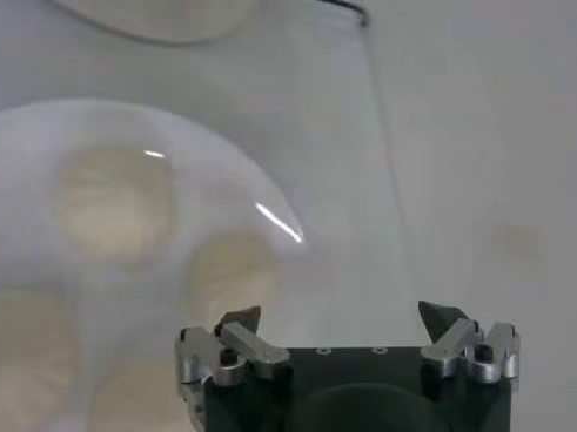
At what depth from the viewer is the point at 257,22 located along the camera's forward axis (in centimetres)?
44.2

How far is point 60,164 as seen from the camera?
280 mm

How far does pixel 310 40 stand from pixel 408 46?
0.143 metres

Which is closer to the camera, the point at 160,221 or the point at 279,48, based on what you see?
the point at 160,221

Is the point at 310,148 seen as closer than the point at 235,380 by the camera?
No

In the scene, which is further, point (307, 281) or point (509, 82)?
point (509, 82)

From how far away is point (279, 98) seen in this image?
1.418ft

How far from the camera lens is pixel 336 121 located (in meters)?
0.478

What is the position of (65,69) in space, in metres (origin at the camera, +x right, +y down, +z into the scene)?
(-0.169, -0.111, 0.311)

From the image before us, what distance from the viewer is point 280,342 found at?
0.345 m

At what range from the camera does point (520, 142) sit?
40.9 centimetres

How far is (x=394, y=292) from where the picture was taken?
467 millimetres

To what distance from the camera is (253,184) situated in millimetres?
357

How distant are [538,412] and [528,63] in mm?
383

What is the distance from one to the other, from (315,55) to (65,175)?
0.327m

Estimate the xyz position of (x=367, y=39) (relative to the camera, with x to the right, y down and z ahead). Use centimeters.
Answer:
(11.6, -25.9, 56.2)

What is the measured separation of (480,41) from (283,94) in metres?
0.245

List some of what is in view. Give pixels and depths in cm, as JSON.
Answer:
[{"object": "plate", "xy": [212, 176], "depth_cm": 34.4}]
